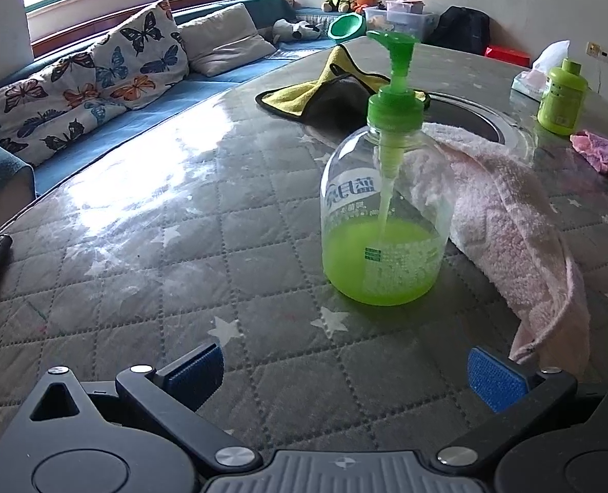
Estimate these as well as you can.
The nearer to the camera, of the spot at pixel column 308, row 305 and the spot at pixel column 50, row 409, is the spot at pixel column 50, row 409.
Looking through the camera, the spot at pixel column 42, row 124 is about 1234 mm away.
In this photo, of the spot at pixel column 548, row 489 and the spot at pixel column 320, row 311, the one closer to the camera is the spot at pixel column 548, row 489.
Seen from the camera, of the spot at pixel column 292, row 13 and the spot at pixel column 206, row 324 the further one is the spot at pixel column 292, row 13.
The actual distance between the spot at pixel column 292, row 13 and the spot at pixel column 548, row 489 is close to 3061 mm.
